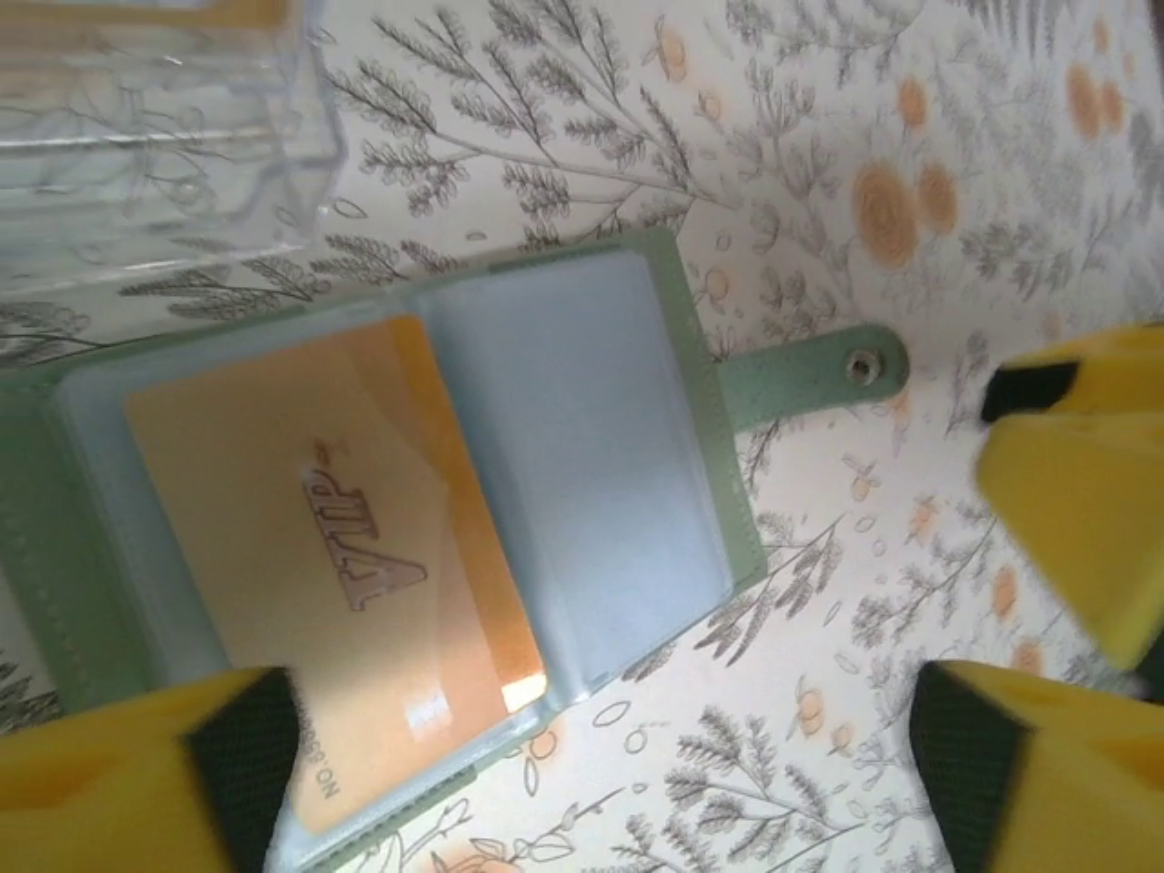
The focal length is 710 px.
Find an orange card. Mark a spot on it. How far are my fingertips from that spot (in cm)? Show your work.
Where the fingertips would meet: at (601, 696), depth ≈ 9.4 cm
Orange card: at (310, 528), depth ≈ 13.2 cm
Forward = object depth - fingertip depth = 13.2 - 9.4 = 3.8 cm
Right of the fingertips ≈ -5.4 cm
Down from the fingertips ≈ -1.7 cm
Total distance = sqrt(forward^2 + right^2 + down^2) = sqrt(3.8^2 + (-5.4)^2 + (-1.7)^2) = 6.8 cm
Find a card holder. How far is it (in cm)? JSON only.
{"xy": [582, 455], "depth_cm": 16.8}
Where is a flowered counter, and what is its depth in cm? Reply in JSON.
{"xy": [819, 182], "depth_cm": 24.1}
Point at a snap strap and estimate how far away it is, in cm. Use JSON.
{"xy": [819, 373], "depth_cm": 22.4}
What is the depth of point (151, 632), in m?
0.119
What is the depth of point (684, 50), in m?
0.208
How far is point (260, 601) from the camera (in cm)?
12.7
